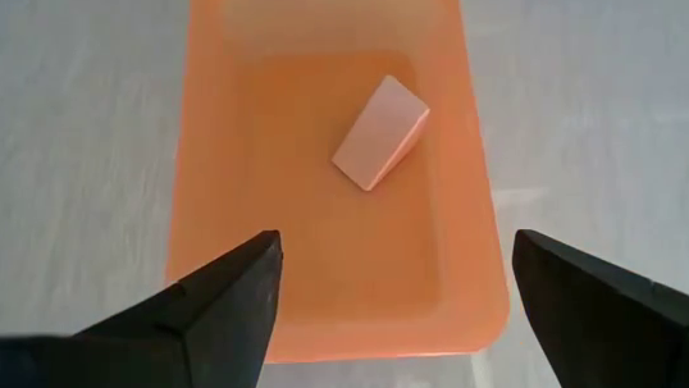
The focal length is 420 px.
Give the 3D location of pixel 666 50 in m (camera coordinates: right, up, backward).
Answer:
(0.208, 0.092, -0.259)

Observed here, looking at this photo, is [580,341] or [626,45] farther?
[626,45]

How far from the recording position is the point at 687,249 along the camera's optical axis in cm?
22.2

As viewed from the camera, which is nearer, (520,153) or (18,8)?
(520,153)

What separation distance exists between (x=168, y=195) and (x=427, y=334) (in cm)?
16.0

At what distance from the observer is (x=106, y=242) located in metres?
0.231

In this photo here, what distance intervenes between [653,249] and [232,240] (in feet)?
0.750

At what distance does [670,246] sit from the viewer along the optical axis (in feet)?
0.729

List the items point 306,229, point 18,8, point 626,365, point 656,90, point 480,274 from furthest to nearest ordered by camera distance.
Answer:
point 18,8, point 656,90, point 306,229, point 480,274, point 626,365

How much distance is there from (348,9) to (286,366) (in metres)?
0.193

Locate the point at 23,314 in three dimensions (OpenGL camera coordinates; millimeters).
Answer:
(-166, -62, -220)

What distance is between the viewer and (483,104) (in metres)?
0.251

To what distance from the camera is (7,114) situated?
0.256 metres

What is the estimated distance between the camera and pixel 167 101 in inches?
10.08

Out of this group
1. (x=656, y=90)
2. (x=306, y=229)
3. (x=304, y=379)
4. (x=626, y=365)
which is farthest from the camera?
(x=656, y=90)

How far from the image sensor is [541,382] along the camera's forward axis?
0.205 meters

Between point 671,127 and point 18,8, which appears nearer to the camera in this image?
point 671,127

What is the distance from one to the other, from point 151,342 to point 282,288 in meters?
0.168

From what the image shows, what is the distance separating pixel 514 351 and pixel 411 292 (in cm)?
5.8

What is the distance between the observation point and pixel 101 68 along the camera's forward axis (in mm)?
264

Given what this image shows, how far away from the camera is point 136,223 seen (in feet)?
0.765

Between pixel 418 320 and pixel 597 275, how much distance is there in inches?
5.78

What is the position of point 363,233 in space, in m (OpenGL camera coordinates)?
(0.010, -0.021, -0.227)
